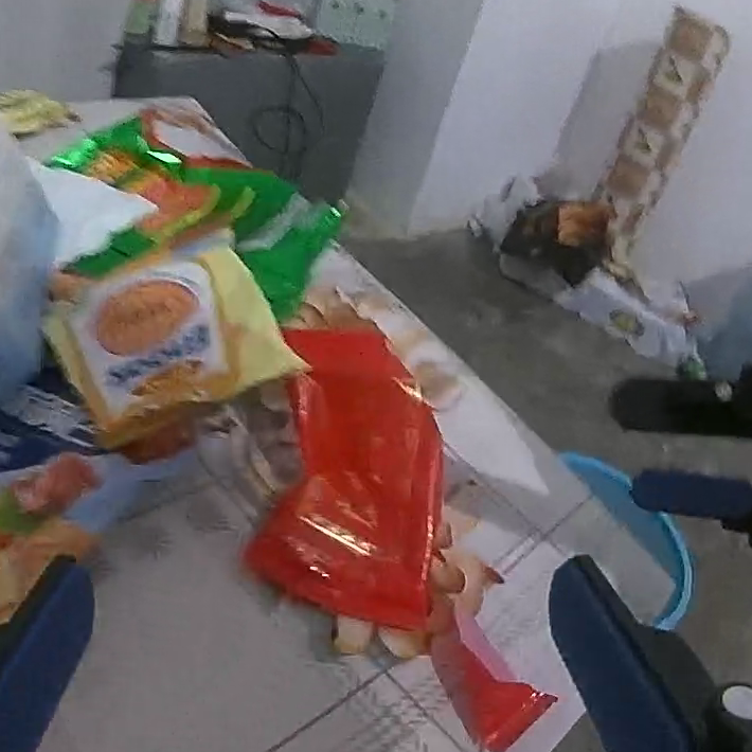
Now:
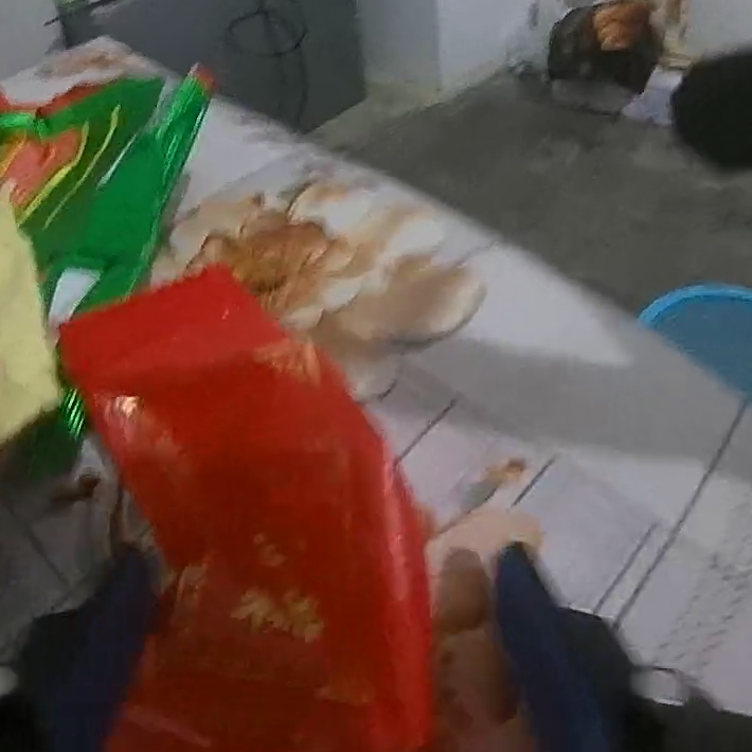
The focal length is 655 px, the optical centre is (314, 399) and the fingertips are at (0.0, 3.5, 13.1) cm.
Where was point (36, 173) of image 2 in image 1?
[167, 203]
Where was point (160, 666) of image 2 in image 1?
[290, 521]
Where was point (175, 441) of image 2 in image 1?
[328, 410]
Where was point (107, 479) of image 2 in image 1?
[240, 425]
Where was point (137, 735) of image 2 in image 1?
[267, 555]
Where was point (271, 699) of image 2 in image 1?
[350, 553]
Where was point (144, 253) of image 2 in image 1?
[292, 303]
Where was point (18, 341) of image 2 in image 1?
[268, 328]
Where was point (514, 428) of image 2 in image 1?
[471, 465]
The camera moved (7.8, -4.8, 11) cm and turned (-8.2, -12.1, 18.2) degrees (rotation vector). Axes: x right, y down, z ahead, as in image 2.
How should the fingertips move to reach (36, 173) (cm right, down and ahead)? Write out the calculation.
Same point in image 1: (167, 203)
Lens distortion: too large to triangulate
Depth ≈ 26.7 cm
Right of the camera ≈ -12.7 cm
Down from the camera ≈ -10.3 cm
From the fingertips = (right, down, depth) - fingertips = (-12.7, -10.3, 26.7) - (0.0, 3.5, 13.1) = (-12.7, -13.8, 13.6) cm
Would closing now pinch that exact spot? no
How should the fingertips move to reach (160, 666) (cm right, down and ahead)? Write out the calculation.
Same point in image 1: (290, 521)
Lens distortion: large, but it has little effect on this depth
Corrected for the turn = (290, 521) rotated by (8.2, 12.1, -18.2) degrees = (452, 408)
Disparity in x = 452 - 160 = 292 px
Pixels from centre = 452 - 314 = 138 px
Depth = (focal length × move right - pixels from centre × move ahead) / disparity = (655 × 7.8 - 138 × 11) / 292 = (5109 - 1518) / 292 = 3591 / 292 = 12.3 cm
Right of the camera ≈ -3.1 cm
Down from the camera ≈ 5.4 cm
From the fingertips = (right, down, depth) - fingertips = (-3.1, 5.4, 12.3) - (0.0, 3.5, 13.1) = (-3.1, 1.9, -0.8) cm
Would closing now pinch that exact spot? maybe
